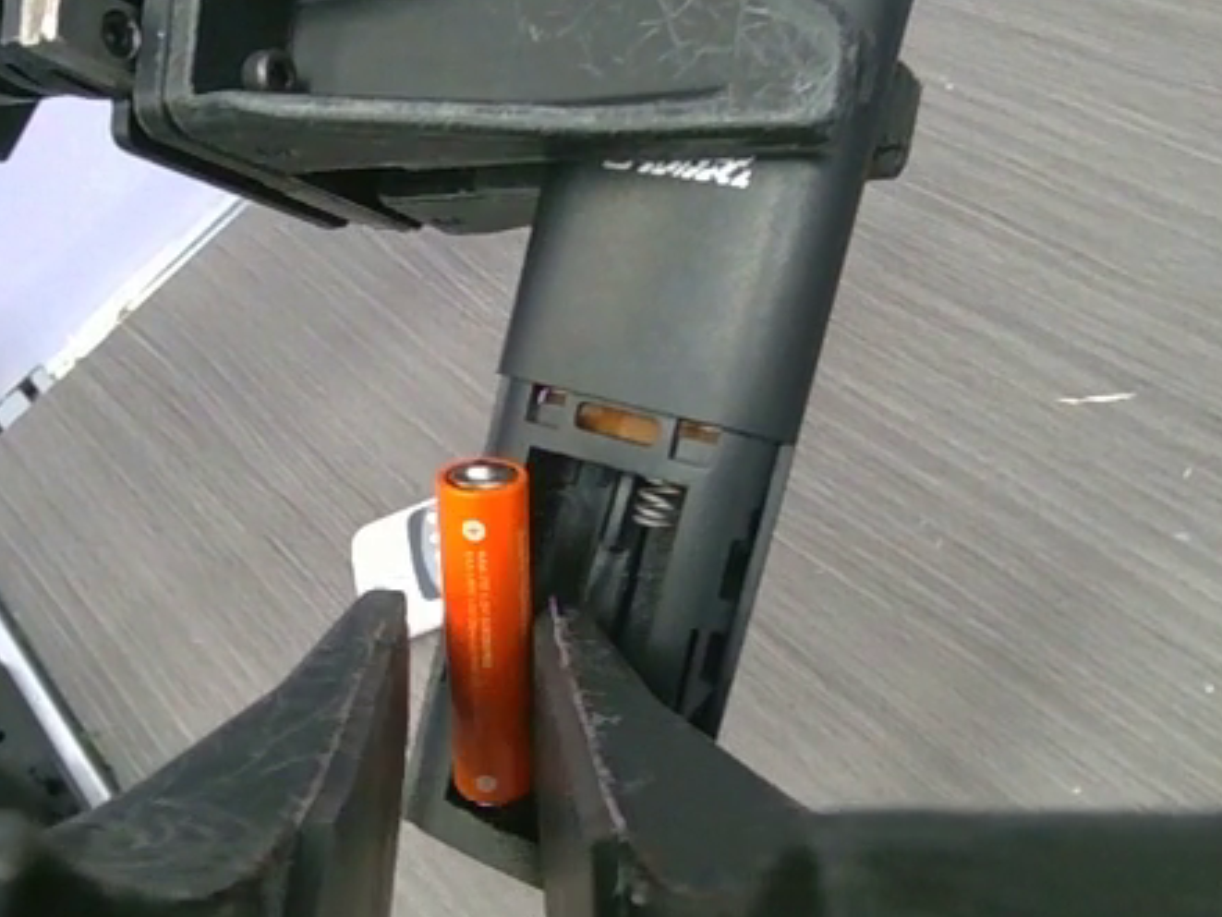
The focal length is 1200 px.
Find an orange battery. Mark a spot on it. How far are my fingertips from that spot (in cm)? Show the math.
Where the fingertips would meet: at (467, 630), depth ~ 14.9 cm
Orange battery: at (480, 488), depth ~ 13.5 cm
Forward = object depth - fingertip depth = 13.5 - 14.9 = -1.4 cm
Right of the fingertips ~ 0.2 cm
Down from the fingertips ~ -1.7 cm
Straight-line distance = sqrt(forward**2 + right**2 + down**2) = sqrt((-1.4)**2 + 0.2**2 + (-1.7)**2) = 2.2 cm
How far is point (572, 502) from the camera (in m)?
0.147
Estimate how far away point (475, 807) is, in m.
0.149
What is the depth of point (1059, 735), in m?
0.386
